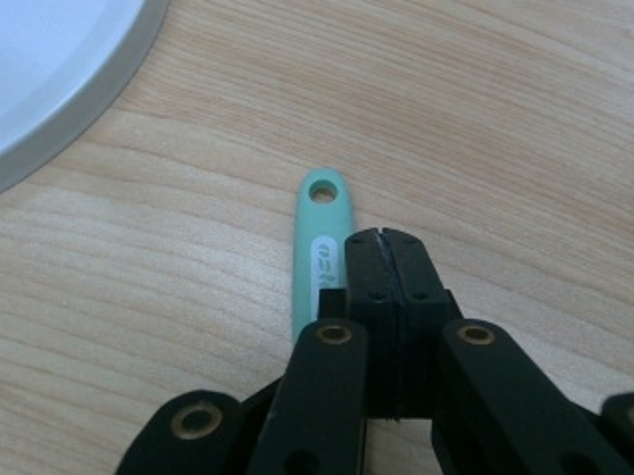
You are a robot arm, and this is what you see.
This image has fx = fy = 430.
**Question:** Estimate how far from the lens the surface at <117, 242> is.
(A) 0.075 m (B) 0.126 m
**Answer:** (B)

**Question:** In this image, which is closer: the surface at <559, 220> or the surface at <327, 32>?
(A) the surface at <559, 220> (B) the surface at <327, 32>
**Answer:** (A)

**Question:** Let me know whether the mint-green handle located at <317, 246> is farther from the camera than 0.2 m.
(A) No (B) Yes
**Answer:** (A)

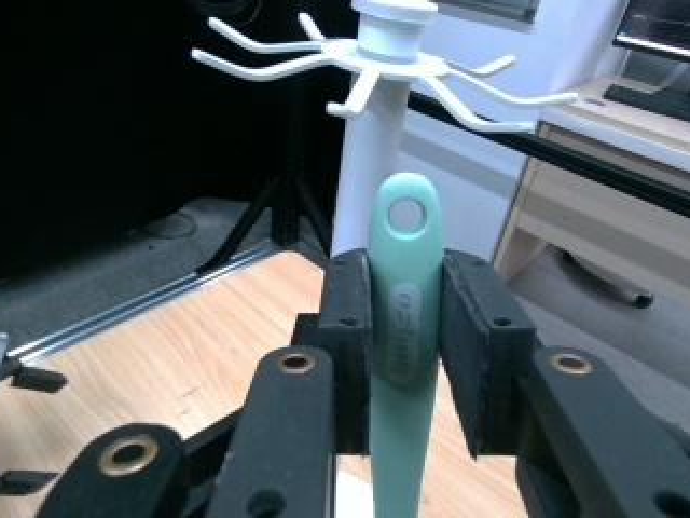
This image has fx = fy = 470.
**Question:** Estimate how far from the lens the mint-handled utensil located at <404, 314> is.
(A) 0.107 m (B) 0.197 m
**Answer:** (A)

**Question:** In this image, which is closer: the surface at <11, 162> or the surface at <367, 493>?
(A) the surface at <11, 162> (B) the surface at <367, 493>
**Answer:** (B)

**Question:** Let me know whether the surface at <438, 322> is farther from the camera than 0.2 m.
(A) No (B) Yes
**Answer:** (A)

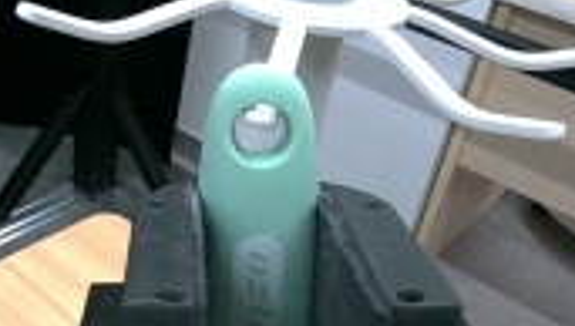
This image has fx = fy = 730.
**Question:** Estimate how far from the lens the green handle located at <257, 300> is.
(A) 0.109 m (B) 0.236 m
**Answer:** (A)

**Question:** In this image, which is closer: the surface at <566, 283> or the surface at <569, 75>?
(A) the surface at <569, 75> (B) the surface at <566, 283>
**Answer:** (A)

**Question:** Let me know whether the surface at <42, 42> is farther from the camera than 0.7 m.
(A) Yes (B) No
**Answer:** (A)

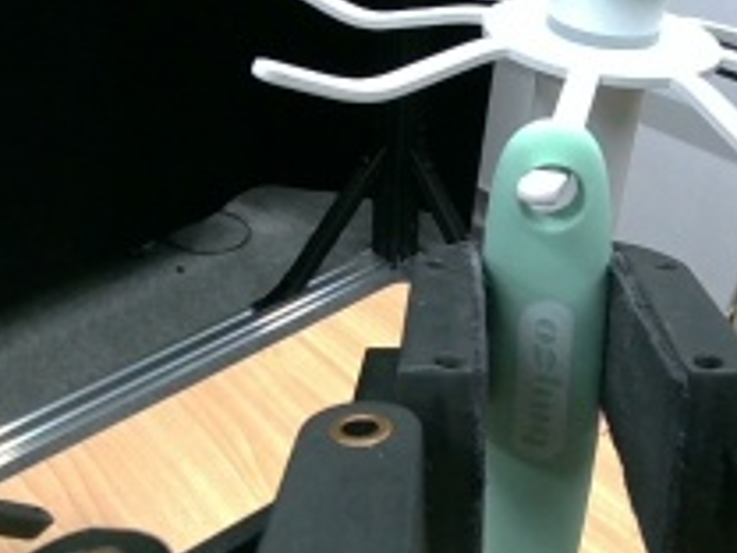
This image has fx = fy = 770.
**Question:** Estimate how far from the lens the surface at <69, 441> is.
(A) 2.651 m (B) 1.385 m
**Answer:** (B)

**Question:** In this image, which is closer: the surface at <79, 459> or the surface at <717, 147>?
(A) the surface at <79, 459> (B) the surface at <717, 147>
**Answer:** (A)

**Question:** Let me know whether the green handle located at <540, 544> is farther from the camera than 0.3 m.
(A) No (B) Yes
**Answer:** (A)

